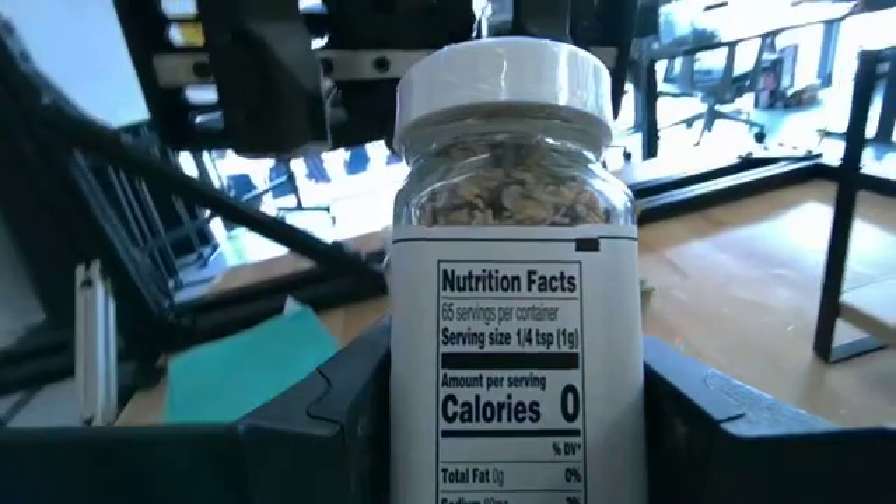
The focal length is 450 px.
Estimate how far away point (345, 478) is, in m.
0.060
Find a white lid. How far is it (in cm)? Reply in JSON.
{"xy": [501, 69], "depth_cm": 7.5}
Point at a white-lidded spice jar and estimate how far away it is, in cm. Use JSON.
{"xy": [518, 375], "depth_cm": 6.8}
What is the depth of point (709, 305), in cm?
34.5
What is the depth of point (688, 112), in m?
3.069
